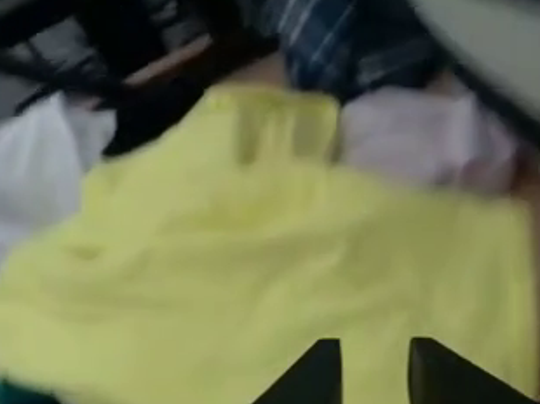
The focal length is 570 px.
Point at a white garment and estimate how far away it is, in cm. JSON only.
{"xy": [422, 138], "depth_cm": 38.5}
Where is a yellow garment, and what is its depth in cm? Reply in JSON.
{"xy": [239, 251], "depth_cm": 29.9}
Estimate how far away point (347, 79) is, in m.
0.50
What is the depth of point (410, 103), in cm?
41.0
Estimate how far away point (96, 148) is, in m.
0.55
